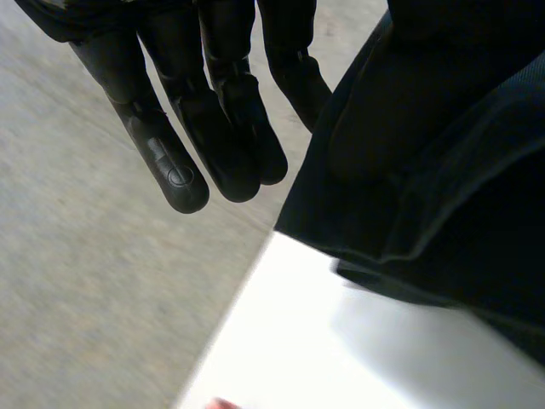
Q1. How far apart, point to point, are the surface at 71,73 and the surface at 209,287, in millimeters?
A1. Around 406 millimeters, point to point.

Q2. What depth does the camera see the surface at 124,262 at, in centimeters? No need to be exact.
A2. Depth: 53 centimeters.

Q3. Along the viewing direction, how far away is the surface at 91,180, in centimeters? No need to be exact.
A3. About 52 centimeters from the camera.

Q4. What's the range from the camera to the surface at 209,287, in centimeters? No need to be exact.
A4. Somewhere near 57 centimeters.

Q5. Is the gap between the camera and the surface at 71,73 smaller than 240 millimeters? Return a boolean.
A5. false

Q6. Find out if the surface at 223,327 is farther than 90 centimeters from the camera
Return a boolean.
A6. false

